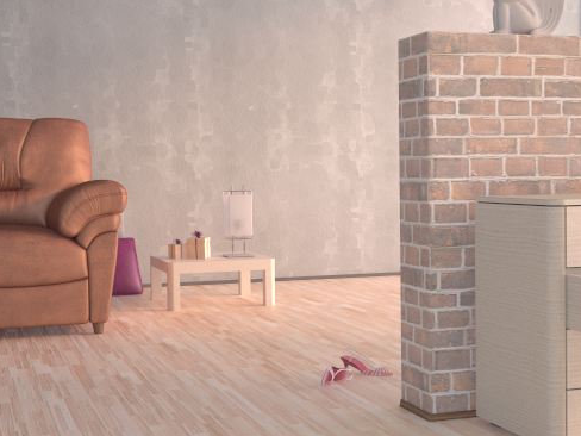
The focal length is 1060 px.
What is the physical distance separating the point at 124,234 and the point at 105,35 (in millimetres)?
1168

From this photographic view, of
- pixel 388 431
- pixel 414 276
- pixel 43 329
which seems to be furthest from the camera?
pixel 43 329

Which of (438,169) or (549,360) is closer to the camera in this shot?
(549,360)

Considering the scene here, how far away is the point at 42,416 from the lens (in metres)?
3.02

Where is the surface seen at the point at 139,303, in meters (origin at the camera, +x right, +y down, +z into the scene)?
(-0.79, 0.45, 5.56)

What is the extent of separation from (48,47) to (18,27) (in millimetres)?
192

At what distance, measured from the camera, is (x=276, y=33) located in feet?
21.3

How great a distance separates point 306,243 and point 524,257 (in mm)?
4052

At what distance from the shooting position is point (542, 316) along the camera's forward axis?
8.22 ft

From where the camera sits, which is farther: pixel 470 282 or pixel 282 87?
pixel 282 87

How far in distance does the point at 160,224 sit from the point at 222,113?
77cm

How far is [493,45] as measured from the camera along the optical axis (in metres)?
2.89

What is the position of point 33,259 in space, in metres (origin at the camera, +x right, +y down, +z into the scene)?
(-1.06, 0.17, 4.38)

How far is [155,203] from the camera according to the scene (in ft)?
20.7

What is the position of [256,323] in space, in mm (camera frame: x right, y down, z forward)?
(-152, 474, 4759)

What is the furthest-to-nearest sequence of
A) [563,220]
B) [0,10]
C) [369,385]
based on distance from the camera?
[0,10], [369,385], [563,220]

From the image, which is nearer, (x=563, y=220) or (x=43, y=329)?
(x=563, y=220)

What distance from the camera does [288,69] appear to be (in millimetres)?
6522

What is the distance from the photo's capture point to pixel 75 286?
4.47 metres

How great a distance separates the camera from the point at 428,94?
2834 millimetres

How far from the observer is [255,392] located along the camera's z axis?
10.8 feet

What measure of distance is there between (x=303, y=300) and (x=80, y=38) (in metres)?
2.04

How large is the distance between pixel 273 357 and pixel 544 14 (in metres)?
1.61
